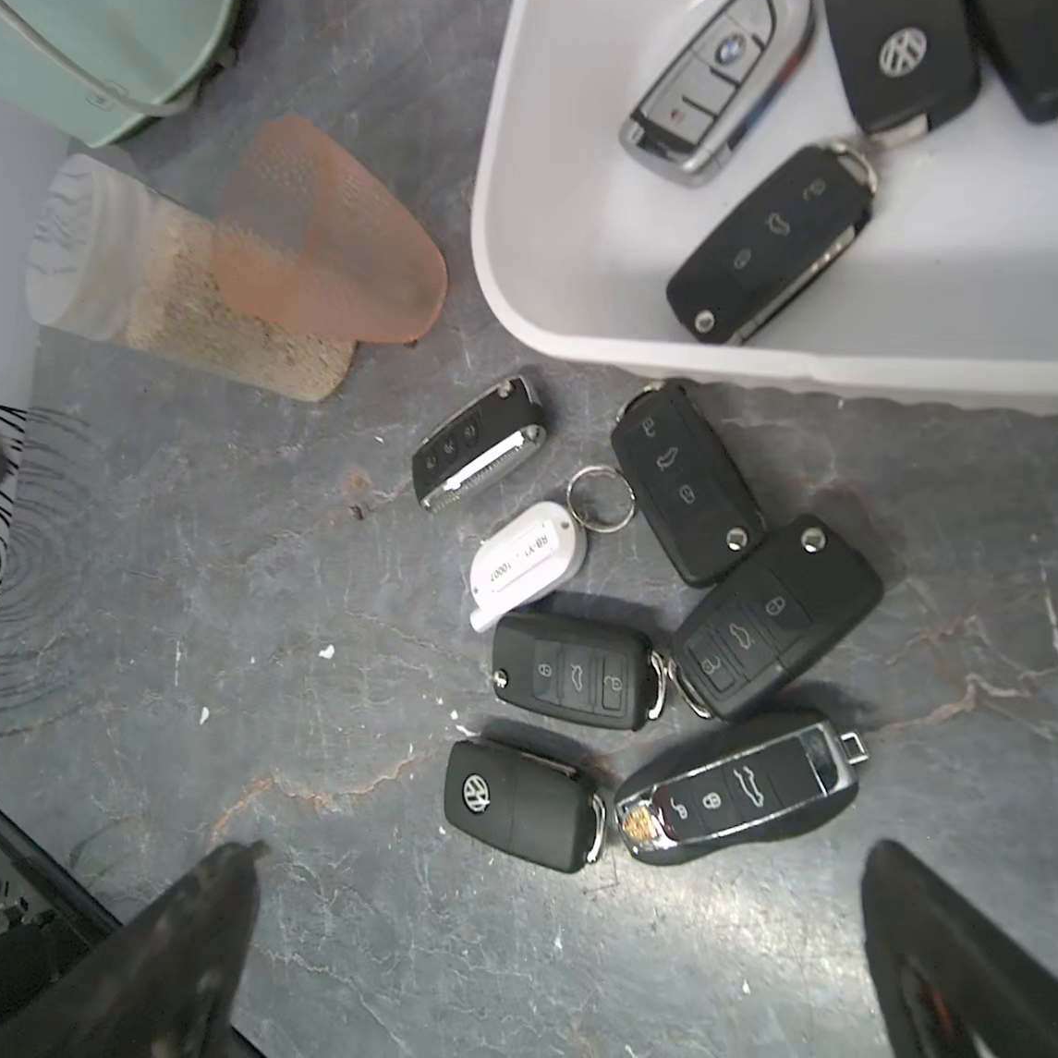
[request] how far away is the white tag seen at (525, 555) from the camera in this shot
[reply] ~24.1 centimeters
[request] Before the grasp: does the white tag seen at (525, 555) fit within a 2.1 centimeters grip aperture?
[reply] no
